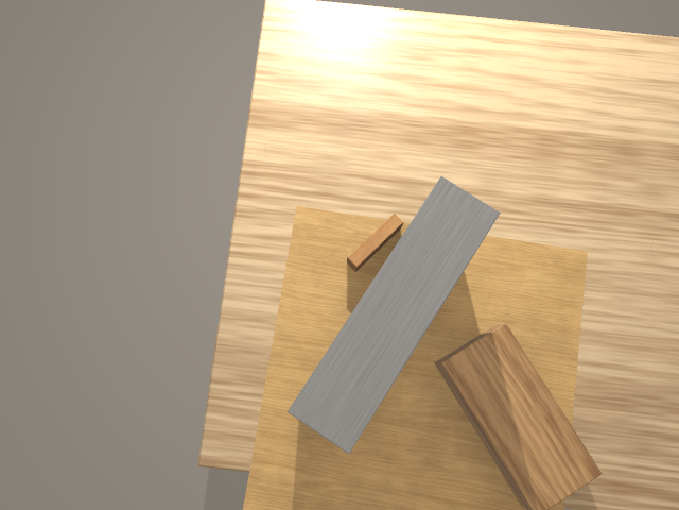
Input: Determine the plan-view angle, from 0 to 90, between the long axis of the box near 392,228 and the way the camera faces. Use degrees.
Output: 45
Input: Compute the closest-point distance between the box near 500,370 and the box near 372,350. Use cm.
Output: 4
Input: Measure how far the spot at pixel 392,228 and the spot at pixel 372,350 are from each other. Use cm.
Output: 19
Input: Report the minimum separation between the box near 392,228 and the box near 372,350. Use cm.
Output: 1
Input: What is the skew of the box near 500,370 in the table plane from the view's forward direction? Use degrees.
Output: 32
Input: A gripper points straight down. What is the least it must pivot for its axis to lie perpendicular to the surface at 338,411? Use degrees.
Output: 0
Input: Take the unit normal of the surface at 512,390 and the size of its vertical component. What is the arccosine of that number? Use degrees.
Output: 0
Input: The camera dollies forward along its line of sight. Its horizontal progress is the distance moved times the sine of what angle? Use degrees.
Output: 10
